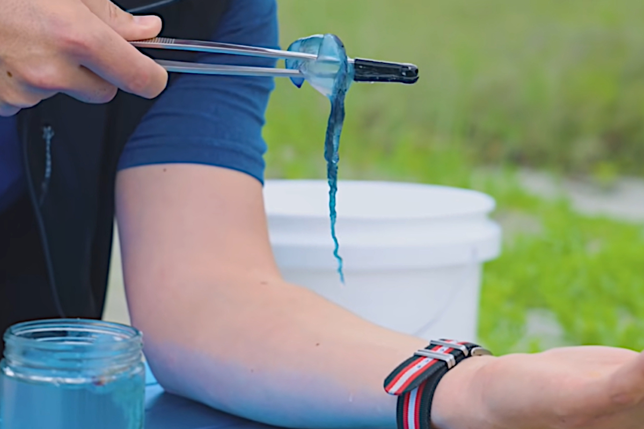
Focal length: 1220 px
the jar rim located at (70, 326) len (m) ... 0.075
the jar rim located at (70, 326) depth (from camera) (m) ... 0.678
